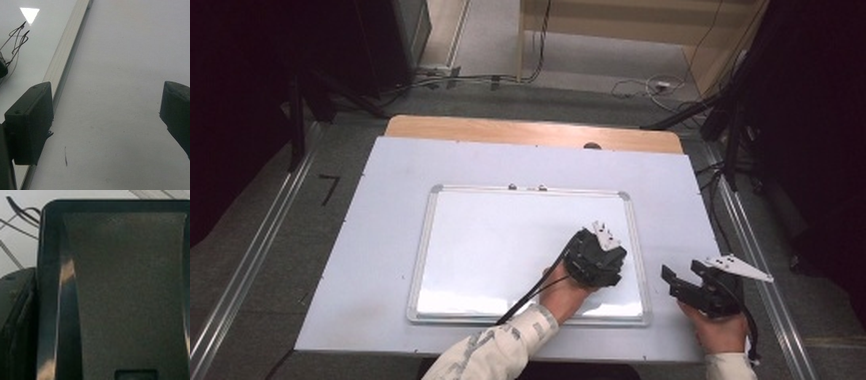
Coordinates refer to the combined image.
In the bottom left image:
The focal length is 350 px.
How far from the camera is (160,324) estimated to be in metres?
0.083

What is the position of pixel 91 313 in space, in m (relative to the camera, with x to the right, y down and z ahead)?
(-0.001, 0.007, 0.084)

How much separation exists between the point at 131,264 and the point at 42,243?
0.024 meters

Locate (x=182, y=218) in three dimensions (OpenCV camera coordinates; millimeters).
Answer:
(24, -18, 97)

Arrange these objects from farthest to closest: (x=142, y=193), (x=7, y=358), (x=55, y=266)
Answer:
(x=142, y=193) → (x=55, y=266) → (x=7, y=358)

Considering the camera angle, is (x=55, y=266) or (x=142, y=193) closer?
(x=55, y=266)

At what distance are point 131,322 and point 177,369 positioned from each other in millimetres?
15

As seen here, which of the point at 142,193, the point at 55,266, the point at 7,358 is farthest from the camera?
the point at 142,193

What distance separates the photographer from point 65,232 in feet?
0.304

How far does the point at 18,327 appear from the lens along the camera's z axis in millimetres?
73

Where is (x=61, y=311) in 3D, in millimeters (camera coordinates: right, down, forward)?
(-8, 6, 83)

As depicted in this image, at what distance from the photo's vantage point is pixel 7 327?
0.225 feet

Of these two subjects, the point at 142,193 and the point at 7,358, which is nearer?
the point at 7,358

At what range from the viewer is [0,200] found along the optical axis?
16.7 centimetres

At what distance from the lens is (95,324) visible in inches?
3.25

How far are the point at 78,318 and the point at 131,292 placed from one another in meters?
0.015

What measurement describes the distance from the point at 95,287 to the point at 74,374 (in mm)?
22

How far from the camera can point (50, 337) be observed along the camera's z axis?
0.080 metres

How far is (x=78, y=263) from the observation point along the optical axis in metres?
0.089

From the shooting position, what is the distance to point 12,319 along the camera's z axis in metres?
0.071
